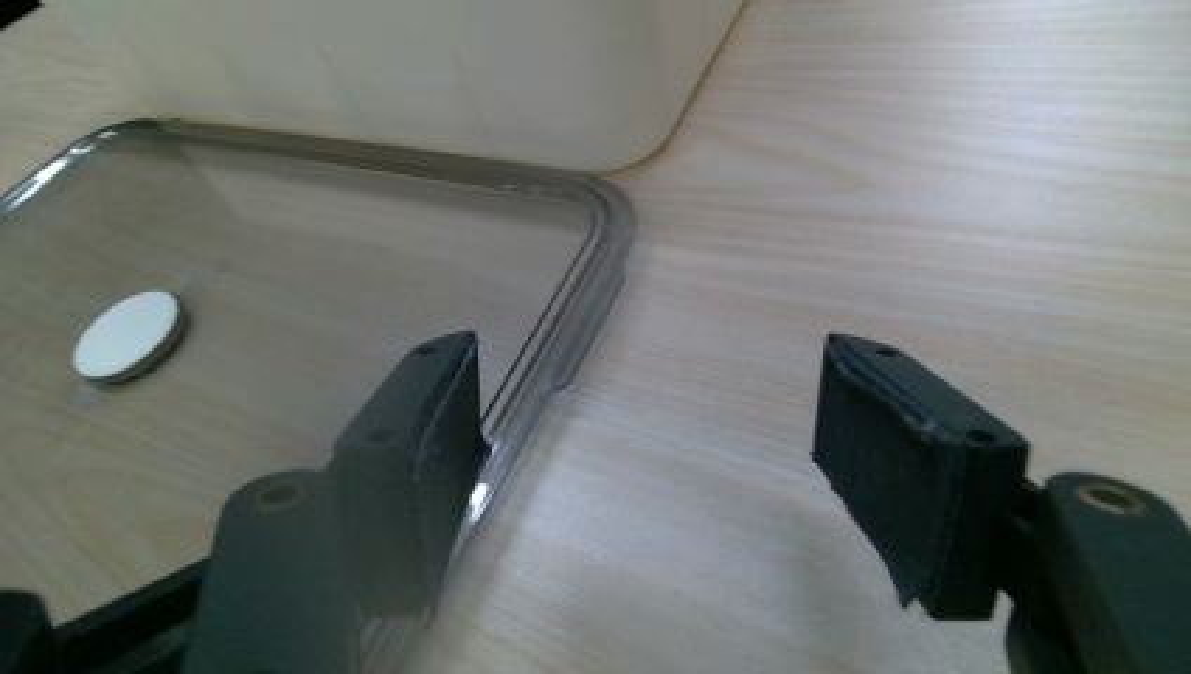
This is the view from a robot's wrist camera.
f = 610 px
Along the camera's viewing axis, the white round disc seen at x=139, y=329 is 7.8 in out.
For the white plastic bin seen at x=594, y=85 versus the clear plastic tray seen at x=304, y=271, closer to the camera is the white plastic bin.
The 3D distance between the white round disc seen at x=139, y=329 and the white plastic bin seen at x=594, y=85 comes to 6.6 in.
